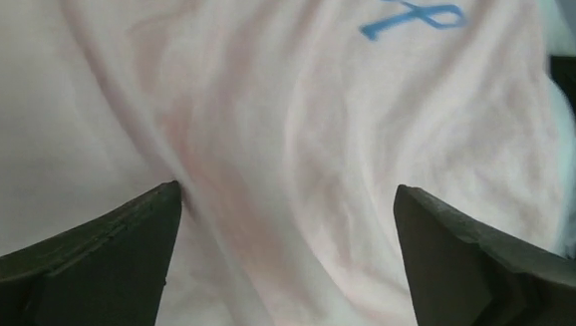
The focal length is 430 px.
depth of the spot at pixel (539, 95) 21.7 centimeters
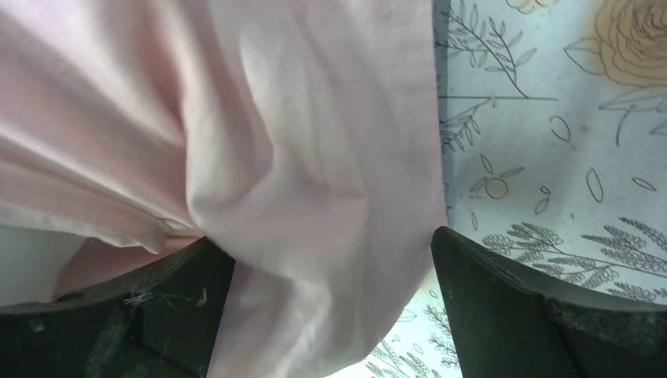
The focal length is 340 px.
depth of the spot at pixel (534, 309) 7.2 centimeters
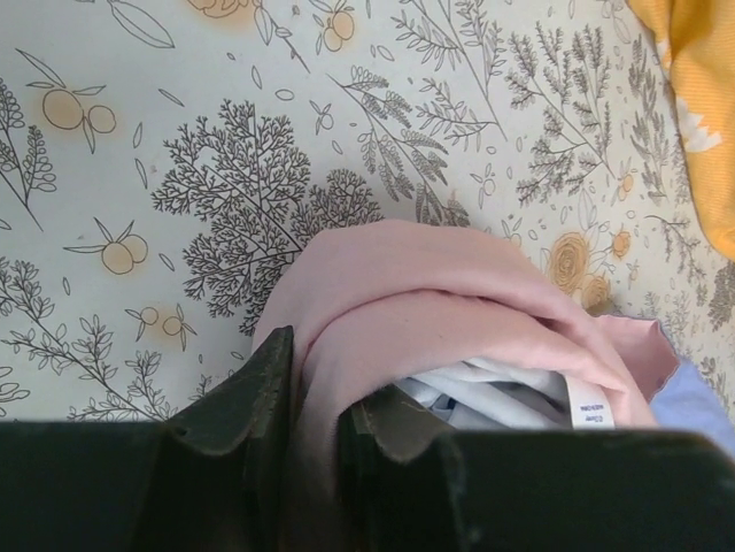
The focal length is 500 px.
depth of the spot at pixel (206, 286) 17.4 centimeters
